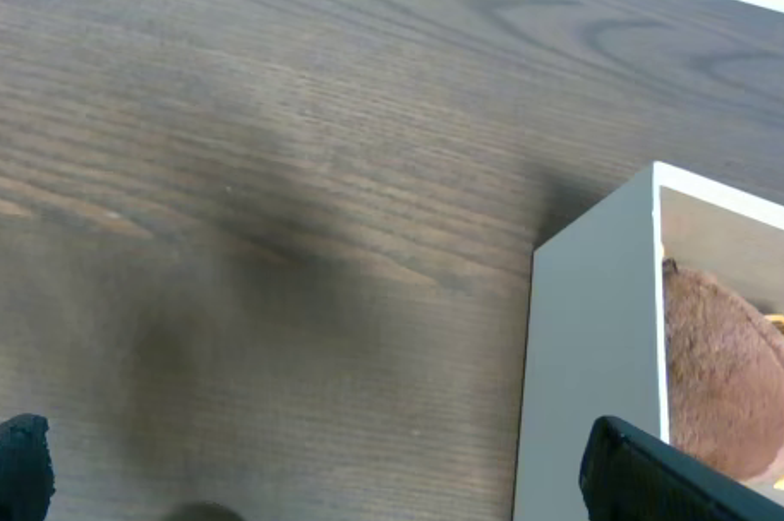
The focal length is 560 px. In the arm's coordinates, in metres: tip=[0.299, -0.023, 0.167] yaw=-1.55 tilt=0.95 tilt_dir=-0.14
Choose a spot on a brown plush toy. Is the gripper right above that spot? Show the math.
Brown plush toy: at (735, 369)
Spot straight below the gripper: (219, 502)
Error right in the picture ≈ 0.216 m
Error up in the picture ≈ 0.054 m
Picture right, in the arm's axes = (cos(yaw), sin(yaw)) = (cos(-1.55), sin(-1.55)) = (0.021, -1.000)
Picture up, in the arm's axes = (-sin(yaw), cos(yaw)) = (1.000, 0.021)
Move = error right × picture right + error up × picture up = 0.216 × (0.021, -1.000) + 0.054 × (1.000, 0.021) = (0.059, -0.215) m
Goal = tip + move = (0.299, -0.023) + (0.059, -0.215) = (0.358, -0.238) m
Length of the move = √(0.059² + (-0.215)²) = 0.223 m
Lined up (within 0.02 m)? 0.223 ≥ 0.02, so no
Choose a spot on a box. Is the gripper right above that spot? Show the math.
Box: at (772, 251)
Spot straight below the gripper: (219, 502)
Error right in the picture ≈ 0.264 m
Error up in the picture ≈ 0.118 m
Picture right, in the arm's axes = (cos(yaw), sin(yaw)) = (cos(-1.55), sin(-1.55)) = (0.021, -1.000)
Picture up, in the arm's axes = (-sin(yaw), cos(yaw)) = (1.000, 0.021)
Move = error right × picture right + error up × picture up = 0.264 × (0.021, -1.000) + 0.118 × (1.000, 0.021) = (0.124, -0.262) m
Goal = tip + move = (0.299, -0.023) + (0.124, -0.262) = (0.423, -0.285) m
Length of the move = √(0.124² + (-0.262)²) = 0.290 m
Lined up (within 0.02 m)? 0.290 ≥ 0.02, so no
